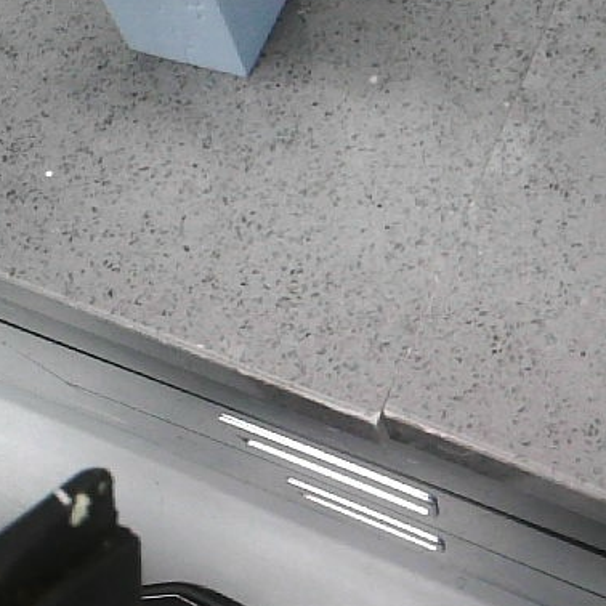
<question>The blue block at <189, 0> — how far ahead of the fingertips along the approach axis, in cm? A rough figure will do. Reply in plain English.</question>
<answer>Along where the gripper points, the separation between its tips and the blue block at <189, 0> is 24 cm.</answer>
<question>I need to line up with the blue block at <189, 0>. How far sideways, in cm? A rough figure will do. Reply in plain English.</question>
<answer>Lining my fingers up with the blue block at <189, 0> takes a sideways move of 8 cm to the left.</answer>
